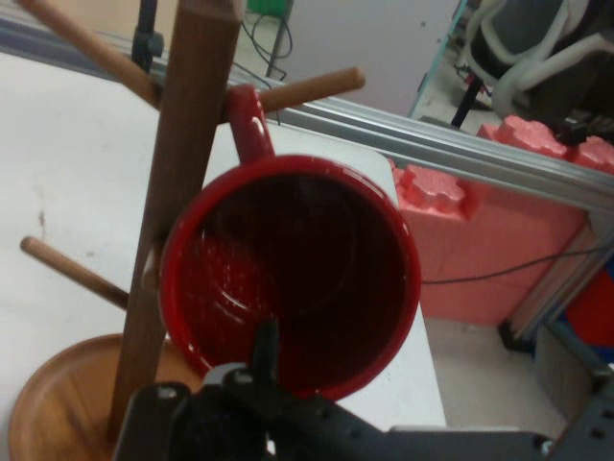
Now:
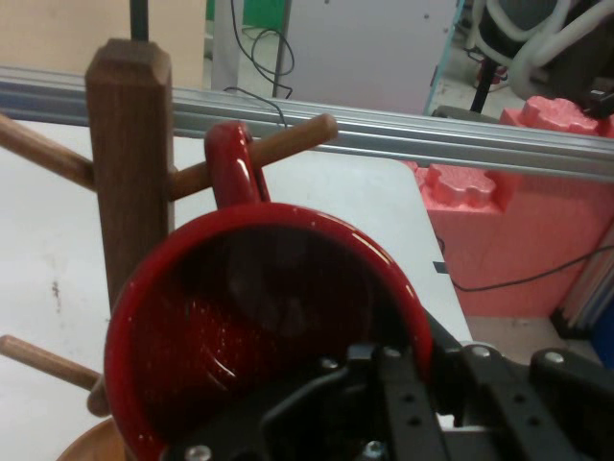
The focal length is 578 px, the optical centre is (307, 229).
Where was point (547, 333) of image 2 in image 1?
[493, 342]
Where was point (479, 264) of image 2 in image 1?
[439, 267]
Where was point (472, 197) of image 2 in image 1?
[441, 202]
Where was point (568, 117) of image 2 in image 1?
[540, 140]
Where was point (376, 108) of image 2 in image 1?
[364, 104]
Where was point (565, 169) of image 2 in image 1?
[531, 187]
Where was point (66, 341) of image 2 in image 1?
hidden
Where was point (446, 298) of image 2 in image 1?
hidden
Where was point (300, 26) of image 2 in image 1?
[303, 14]
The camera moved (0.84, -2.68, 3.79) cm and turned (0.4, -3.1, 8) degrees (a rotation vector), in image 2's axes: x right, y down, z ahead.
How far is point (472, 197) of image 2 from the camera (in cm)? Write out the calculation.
Same point in image 1: (441, 202)
Lens distortion: small
With the camera's turn undone = (441, 202) rotated by (-0.4, 3.1, -8) degrees = (469, 185)
Disparity in y = 185 - 197 = -12 px
Pixels from centre = 185 - 229 = -44 px
Depth = (focal length * move down - pixels from centre * move ahead) / disparity = (578 * (-2.68) - (-44) * 3.79) / (-12) = (-1549.04 - (-166.76)) / (-12) = -1382.28 / (-12) = 115.2 cm
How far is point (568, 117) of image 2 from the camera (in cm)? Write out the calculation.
Same point in image 1: (540, 140)
Lens distortion: small
With the camera's turn undone = (540, 140) rotated by (-0.4, 3.1, -8) degrees = (562, 108)
Disparity in y = 108 - 117 = -9 px, too small to triangulate
Depth ~ 112.0 cm
